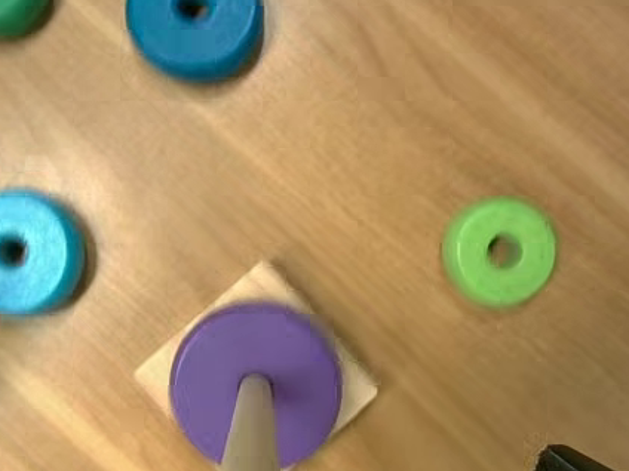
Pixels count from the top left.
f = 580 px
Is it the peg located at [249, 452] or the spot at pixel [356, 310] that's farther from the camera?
The spot at pixel [356, 310].
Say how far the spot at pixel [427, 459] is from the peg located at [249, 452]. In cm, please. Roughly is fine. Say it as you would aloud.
Eighteen centimetres.
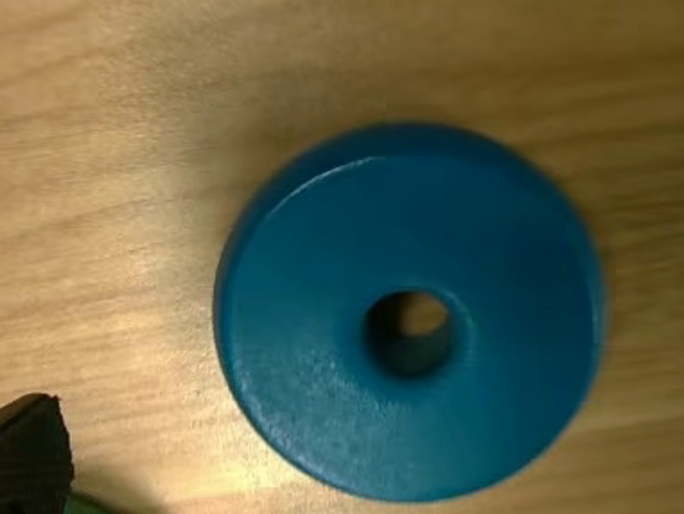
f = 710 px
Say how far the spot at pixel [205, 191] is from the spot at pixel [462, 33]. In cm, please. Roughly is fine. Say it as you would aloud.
Five centimetres.
